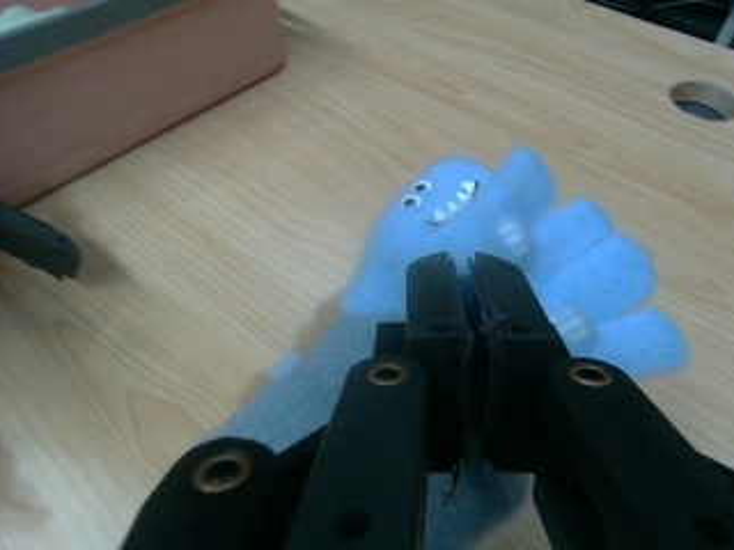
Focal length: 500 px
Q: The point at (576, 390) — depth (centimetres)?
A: Maybe 6.4 cm.
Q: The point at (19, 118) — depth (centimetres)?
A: Maybe 27.2 cm.
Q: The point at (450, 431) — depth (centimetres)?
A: Maybe 7.7 cm.
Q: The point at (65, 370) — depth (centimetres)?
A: Maybe 23.8 cm.
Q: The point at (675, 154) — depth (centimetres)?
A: Maybe 30.6 cm.
